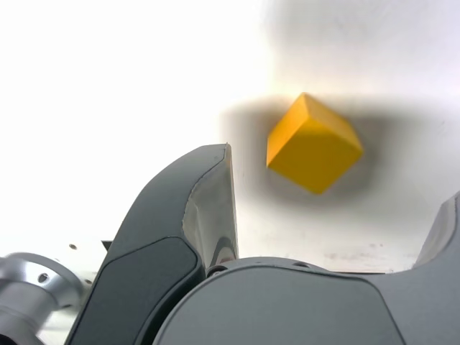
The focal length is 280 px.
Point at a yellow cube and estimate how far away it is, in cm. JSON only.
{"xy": [313, 146], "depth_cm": 15.9}
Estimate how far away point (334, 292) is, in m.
0.055
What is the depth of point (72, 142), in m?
0.230
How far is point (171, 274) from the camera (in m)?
0.066
